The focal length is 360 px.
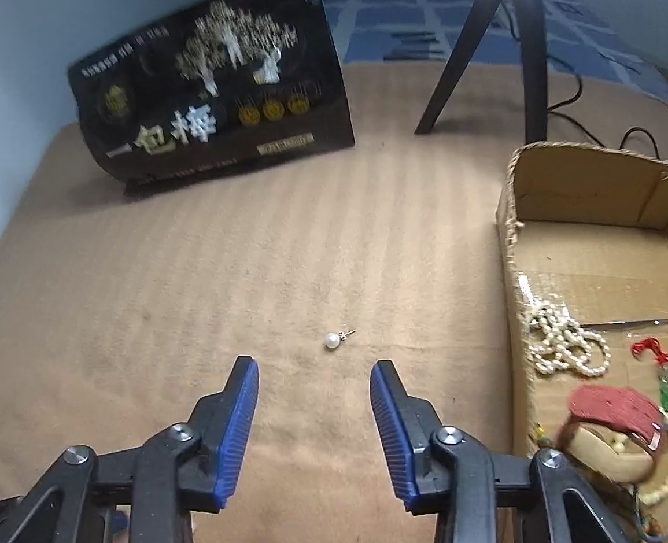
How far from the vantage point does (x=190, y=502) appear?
6.0 centimetres

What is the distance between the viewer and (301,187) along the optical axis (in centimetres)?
28.0

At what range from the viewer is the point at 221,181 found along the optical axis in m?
0.305

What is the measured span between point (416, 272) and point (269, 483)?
0.502 ft

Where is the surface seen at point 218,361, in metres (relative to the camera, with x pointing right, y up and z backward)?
(-0.072, -0.057, -0.211)

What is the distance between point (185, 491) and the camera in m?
0.060

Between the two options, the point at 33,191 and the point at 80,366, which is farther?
the point at 33,191

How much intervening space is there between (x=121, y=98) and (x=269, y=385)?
265 mm

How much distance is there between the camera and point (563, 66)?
1.146 feet

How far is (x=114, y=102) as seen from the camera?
0.242 m

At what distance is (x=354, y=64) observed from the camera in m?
0.383

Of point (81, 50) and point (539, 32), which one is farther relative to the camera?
point (81, 50)

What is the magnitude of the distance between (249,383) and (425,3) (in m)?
0.731

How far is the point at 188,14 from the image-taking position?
20.2cm

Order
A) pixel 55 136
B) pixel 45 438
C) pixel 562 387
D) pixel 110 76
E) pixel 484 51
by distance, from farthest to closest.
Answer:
pixel 55 136
pixel 484 51
pixel 110 76
pixel 45 438
pixel 562 387

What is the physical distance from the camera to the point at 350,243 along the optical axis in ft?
0.793

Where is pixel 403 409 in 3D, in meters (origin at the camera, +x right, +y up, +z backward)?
(0.019, -0.037, -0.089)

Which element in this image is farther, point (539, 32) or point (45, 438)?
point (45, 438)

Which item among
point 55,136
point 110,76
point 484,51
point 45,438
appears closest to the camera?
point 45,438

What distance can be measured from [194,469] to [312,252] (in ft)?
0.614

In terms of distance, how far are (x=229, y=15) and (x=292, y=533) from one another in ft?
1.107

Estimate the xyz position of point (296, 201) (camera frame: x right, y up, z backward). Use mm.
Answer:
(-29, 54, -272)
